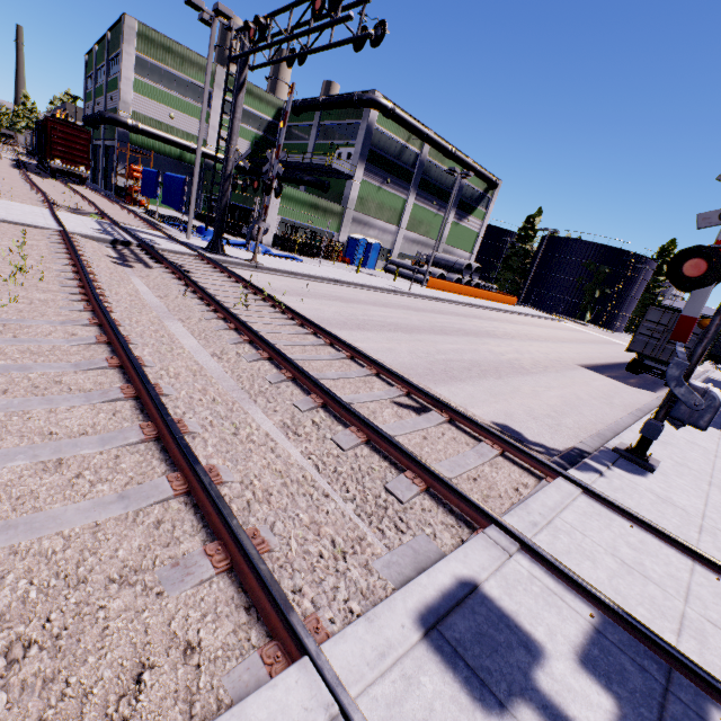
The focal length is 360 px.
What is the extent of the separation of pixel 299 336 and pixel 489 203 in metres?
49.6

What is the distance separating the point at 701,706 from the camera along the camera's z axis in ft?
8.41

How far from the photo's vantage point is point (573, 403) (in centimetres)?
1039

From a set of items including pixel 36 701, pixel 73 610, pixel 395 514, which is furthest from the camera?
pixel 395 514

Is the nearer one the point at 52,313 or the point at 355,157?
the point at 52,313

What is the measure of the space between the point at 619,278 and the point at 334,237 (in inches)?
1913

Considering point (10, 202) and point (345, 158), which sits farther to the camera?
point (345, 158)

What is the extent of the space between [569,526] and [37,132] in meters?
62.3

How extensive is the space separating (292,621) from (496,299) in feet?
146

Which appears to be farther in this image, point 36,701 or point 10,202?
point 10,202

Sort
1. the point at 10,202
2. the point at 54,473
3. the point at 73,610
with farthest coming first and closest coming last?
the point at 10,202
the point at 54,473
the point at 73,610

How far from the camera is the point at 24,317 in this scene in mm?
5766

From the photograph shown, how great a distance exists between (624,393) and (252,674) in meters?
15.9

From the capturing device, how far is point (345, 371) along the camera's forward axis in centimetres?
746

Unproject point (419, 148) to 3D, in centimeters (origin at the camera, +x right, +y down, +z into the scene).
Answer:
(622, -2233, 3791)

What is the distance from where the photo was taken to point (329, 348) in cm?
858

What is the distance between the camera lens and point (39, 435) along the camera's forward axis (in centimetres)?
348

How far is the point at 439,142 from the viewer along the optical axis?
3709 cm

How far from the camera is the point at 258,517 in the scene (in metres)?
3.21

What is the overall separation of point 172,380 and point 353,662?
4259 millimetres

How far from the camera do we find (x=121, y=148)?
3238 cm

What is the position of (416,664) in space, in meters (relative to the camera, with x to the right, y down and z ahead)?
(0.36, 1.94, 2.31)

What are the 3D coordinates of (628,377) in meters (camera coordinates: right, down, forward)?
(13.20, 0.86, 17.78)
